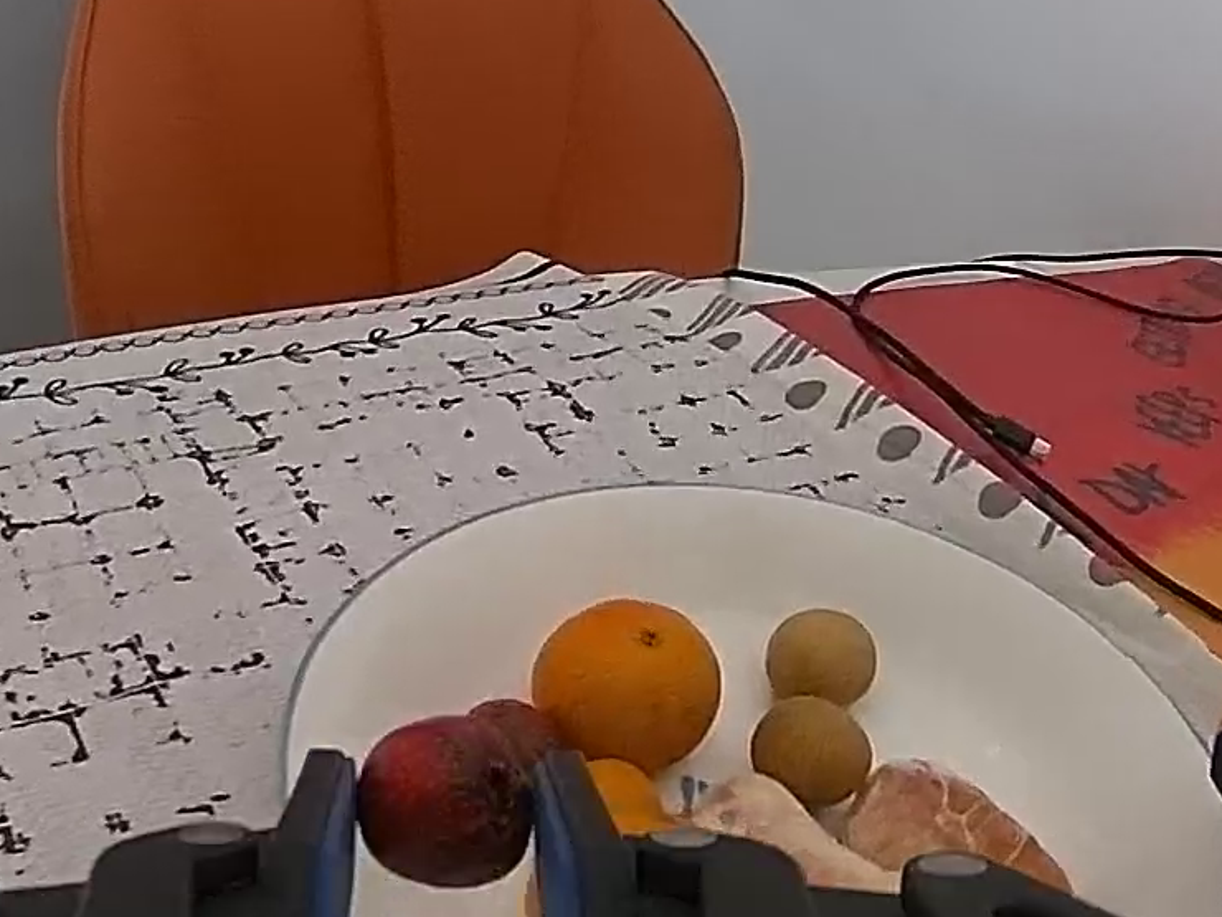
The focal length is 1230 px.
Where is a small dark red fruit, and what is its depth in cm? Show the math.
Position in the image: (441, 792)
Edge pixels: (444, 717), (444, 886)
Apparent size = 886 - 717 = 169 px
True size ≈ 2.0 cm
Distance from the camera = focal length * true size / apparent size = 1230 * 2.0 / 169 = 14.6 cm
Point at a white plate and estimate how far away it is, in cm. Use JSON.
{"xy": [1001, 688], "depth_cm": 28.3}
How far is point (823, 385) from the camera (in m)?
0.448
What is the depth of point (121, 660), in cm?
29.6
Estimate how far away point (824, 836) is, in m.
0.239
